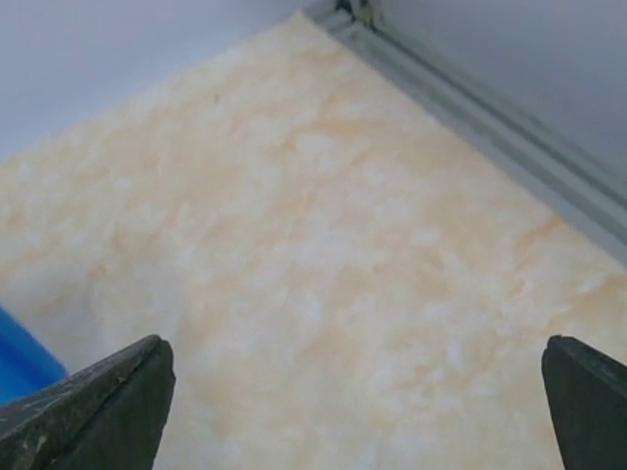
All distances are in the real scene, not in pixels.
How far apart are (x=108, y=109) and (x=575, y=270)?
0.396 meters

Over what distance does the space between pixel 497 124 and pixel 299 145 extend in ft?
0.442

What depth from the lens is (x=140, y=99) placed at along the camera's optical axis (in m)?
0.537

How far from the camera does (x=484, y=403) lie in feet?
0.912

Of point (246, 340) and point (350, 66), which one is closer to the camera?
point (246, 340)

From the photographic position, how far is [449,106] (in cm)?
43.7

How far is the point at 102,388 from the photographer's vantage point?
0.113 m

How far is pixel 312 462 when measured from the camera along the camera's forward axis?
0.284 m

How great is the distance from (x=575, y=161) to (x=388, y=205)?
0.382ft

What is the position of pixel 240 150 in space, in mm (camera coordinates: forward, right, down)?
(454, -50, -59)

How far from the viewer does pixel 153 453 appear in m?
0.138

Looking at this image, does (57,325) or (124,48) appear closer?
(57,325)

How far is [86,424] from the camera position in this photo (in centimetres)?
10.7

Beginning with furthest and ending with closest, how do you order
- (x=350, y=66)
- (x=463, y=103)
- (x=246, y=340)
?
(x=350, y=66), (x=463, y=103), (x=246, y=340)

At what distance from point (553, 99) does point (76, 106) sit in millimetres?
388

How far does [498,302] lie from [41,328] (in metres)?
0.267

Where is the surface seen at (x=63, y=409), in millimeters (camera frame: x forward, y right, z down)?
(100, -39, 27)

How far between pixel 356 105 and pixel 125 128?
18.6cm

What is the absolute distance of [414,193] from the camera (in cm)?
38.0

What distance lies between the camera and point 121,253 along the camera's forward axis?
1.358 ft

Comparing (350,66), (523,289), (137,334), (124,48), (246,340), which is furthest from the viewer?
(124,48)

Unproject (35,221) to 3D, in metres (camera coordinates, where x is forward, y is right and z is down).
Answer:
(0.461, -0.193, -0.009)

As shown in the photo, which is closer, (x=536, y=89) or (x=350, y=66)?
(x=536, y=89)
